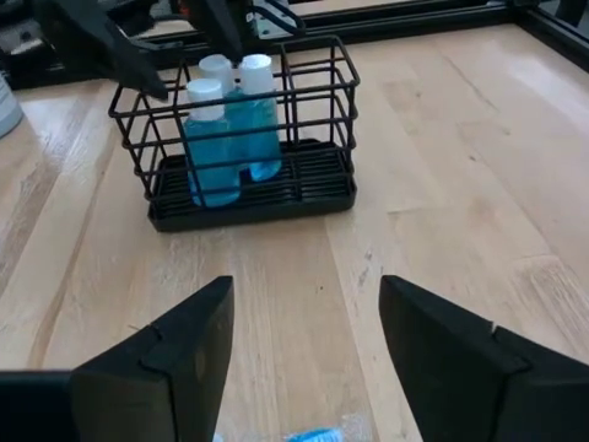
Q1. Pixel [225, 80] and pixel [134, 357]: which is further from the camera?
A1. pixel [225, 80]

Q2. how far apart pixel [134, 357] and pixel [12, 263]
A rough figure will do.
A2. 288 mm

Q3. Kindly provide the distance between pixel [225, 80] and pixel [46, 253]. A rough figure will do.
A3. 186 mm

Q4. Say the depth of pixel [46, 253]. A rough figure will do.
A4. 285 mm

